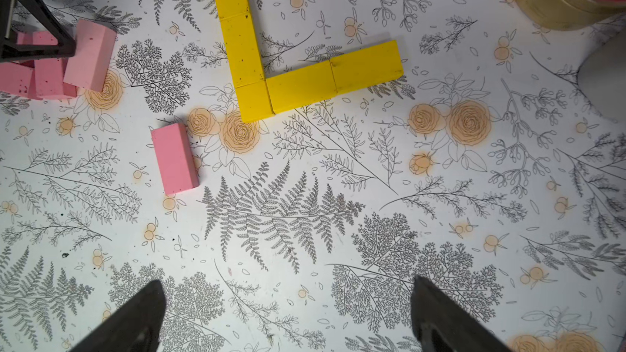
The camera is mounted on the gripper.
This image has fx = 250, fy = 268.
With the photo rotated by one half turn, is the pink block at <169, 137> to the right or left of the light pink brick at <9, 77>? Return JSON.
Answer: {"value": "left"}
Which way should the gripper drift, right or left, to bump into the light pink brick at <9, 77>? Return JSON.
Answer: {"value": "left"}
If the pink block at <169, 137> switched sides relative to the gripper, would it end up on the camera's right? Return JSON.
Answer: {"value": "yes"}
